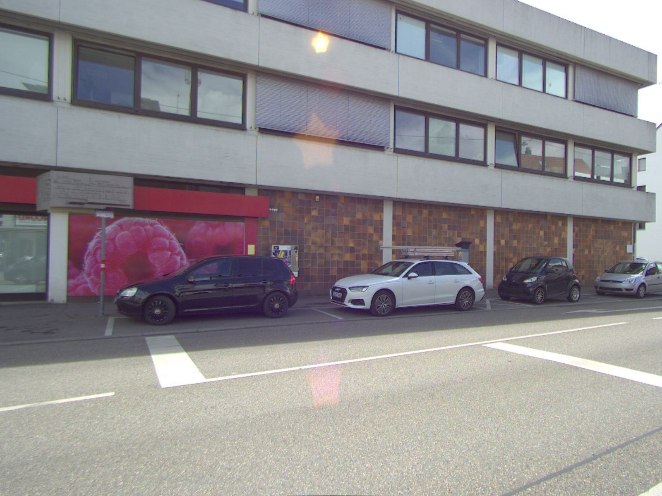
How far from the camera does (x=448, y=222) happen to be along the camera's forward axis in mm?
16816

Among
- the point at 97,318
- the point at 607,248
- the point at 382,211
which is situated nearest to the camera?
the point at 97,318

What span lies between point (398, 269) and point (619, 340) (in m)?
6.28

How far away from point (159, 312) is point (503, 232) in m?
14.9

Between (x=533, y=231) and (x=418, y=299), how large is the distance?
10855 millimetres

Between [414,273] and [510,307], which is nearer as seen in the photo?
[414,273]

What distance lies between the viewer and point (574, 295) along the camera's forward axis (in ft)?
47.5

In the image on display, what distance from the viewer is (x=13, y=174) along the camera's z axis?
10530 millimetres

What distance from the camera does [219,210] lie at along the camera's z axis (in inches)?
498

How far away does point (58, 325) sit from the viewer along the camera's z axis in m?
8.14

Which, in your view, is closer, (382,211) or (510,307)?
(510,307)

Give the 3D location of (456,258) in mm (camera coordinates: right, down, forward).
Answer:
(4502, 380, 14525)

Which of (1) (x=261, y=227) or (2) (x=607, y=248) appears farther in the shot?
(2) (x=607, y=248)

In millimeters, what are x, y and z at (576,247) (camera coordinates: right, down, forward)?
(12316, -29, 20224)

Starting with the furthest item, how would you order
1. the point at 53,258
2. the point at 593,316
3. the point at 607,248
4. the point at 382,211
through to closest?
1. the point at 607,248
2. the point at 382,211
3. the point at 53,258
4. the point at 593,316

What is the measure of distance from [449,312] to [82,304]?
967 centimetres

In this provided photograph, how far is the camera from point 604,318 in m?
9.66

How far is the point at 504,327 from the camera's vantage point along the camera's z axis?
8.38m

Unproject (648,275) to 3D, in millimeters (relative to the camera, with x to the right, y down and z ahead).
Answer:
(13149, 1107, 16669)

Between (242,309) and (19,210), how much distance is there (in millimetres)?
6680

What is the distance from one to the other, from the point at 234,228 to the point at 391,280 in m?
5.59

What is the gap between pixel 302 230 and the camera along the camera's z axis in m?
14.1

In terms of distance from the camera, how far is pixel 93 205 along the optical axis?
9.57 m
